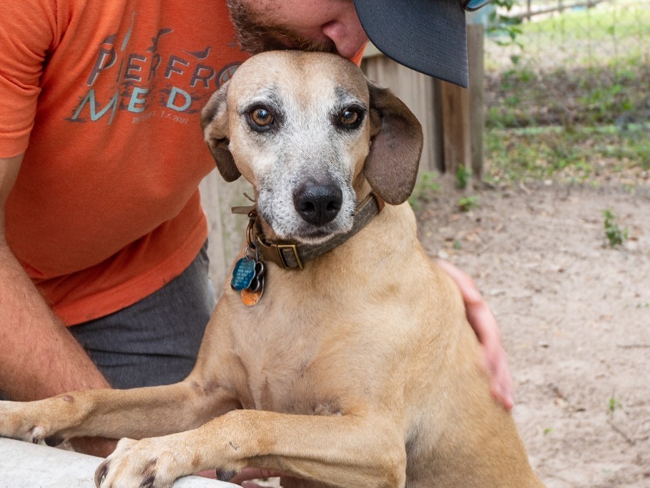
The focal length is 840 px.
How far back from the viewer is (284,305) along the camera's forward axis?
7.99 feet

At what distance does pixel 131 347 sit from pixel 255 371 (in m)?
0.96

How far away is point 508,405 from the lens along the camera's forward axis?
2.58 m

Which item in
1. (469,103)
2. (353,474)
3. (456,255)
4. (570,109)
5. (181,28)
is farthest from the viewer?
(570,109)

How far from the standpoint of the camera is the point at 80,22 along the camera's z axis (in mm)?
2297

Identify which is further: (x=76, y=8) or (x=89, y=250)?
(x=89, y=250)

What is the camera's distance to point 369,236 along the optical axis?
8.08ft

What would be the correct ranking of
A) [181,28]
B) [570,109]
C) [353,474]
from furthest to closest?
[570,109], [181,28], [353,474]

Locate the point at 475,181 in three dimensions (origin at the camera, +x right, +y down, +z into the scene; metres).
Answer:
(1.30, -0.54, 7.28)

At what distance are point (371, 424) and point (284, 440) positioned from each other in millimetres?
262

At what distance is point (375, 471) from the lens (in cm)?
217

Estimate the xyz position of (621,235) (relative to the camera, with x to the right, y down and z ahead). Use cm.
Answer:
(205, -6, 583)

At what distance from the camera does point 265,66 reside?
245 centimetres

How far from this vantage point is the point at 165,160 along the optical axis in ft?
8.96

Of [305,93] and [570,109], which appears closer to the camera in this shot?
[305,93]

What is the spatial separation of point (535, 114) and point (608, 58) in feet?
3.71

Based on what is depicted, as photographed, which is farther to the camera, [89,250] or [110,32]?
[89,250]

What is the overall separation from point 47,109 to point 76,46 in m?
0.23

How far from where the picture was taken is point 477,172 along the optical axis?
7.30m

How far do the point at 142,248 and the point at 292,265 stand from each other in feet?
2.95

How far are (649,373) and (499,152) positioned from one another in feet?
13.8

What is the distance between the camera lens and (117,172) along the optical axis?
2643 mm

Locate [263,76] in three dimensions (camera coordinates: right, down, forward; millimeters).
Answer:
(-178, -486, 2440)
